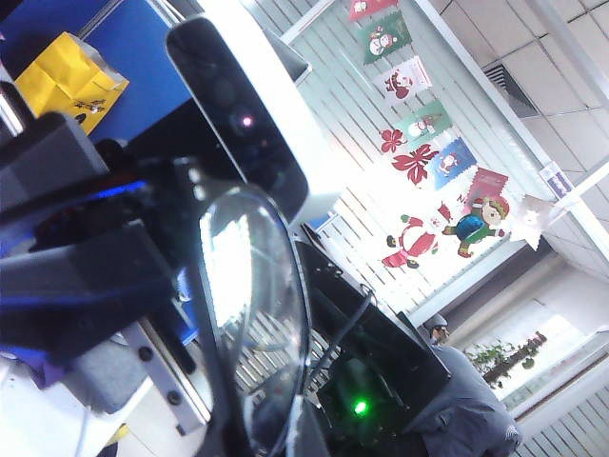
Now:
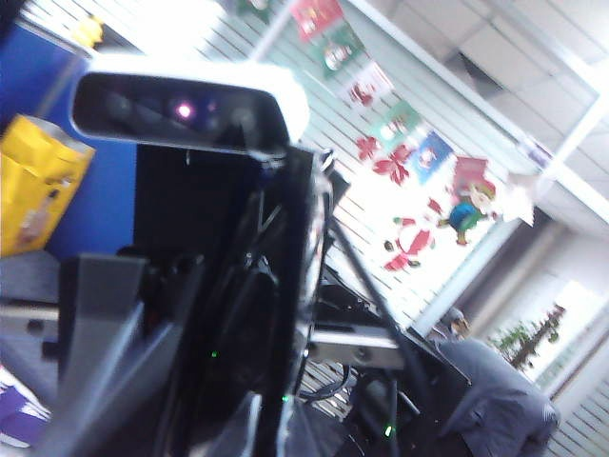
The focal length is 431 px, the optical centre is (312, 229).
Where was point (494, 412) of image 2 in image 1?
[458, 421]
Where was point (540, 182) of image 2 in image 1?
[553, 209]
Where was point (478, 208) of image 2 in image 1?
[487, 222]
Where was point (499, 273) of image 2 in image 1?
[489, 291]
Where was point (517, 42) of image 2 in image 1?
[561, 66]
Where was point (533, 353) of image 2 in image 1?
[504, 374]
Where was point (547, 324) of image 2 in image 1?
[525, 348]
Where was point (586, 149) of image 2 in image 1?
[604, 189]
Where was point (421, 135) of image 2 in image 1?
[447, 139]
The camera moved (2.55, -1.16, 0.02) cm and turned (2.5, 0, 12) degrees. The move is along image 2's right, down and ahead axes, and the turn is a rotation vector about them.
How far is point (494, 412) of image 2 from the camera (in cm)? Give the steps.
Match in image 1: (458, 421)
Lens distortion: small
Corrected for the turn = (458, 421) rotated by (-2.5, 0, -12) degrees = (500, 408)
Disparity in x = 500 - 494 = 6 px, too small to triangulate
Depth: about 169.2 cm
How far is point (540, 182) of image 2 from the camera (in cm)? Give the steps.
Match in image 1: (553, 209)
Lens distortion: small
Corrected for the turn = (553, 209) rotated by (-2.5, 0, -12) degrees = (545, 178)
Disparity in x = 545 - 540 = 5 px, too small to triangulate
Depth: about 207.4 cm
